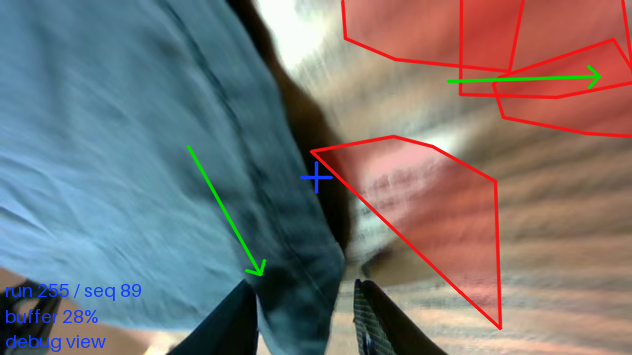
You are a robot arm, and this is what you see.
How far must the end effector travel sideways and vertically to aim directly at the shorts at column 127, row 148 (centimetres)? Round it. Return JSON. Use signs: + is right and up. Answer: {"right_cm": -6, "up_cm": 4}
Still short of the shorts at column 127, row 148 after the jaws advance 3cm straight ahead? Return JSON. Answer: {"value": false}
